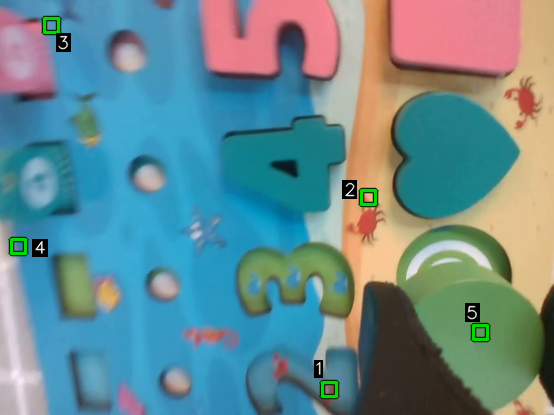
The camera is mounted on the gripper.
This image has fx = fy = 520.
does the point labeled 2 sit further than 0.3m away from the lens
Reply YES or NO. NO
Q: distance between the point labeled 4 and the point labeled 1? 0.125m
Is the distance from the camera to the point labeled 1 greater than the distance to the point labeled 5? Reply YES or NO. YES
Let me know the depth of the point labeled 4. 0.195m
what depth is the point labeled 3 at 0.172m
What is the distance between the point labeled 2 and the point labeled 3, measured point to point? 0.117m
